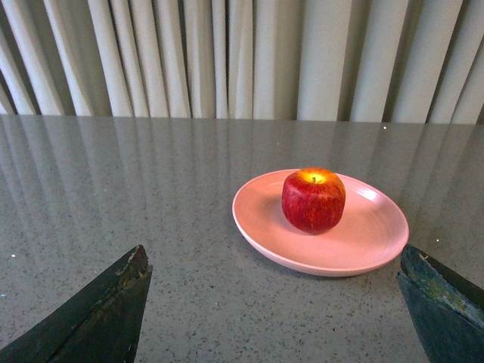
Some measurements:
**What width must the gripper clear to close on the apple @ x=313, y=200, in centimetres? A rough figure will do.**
7

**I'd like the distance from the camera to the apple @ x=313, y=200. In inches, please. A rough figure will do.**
12

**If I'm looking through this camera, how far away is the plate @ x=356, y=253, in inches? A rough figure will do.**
12

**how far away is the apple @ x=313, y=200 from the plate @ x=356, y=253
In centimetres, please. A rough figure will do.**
7

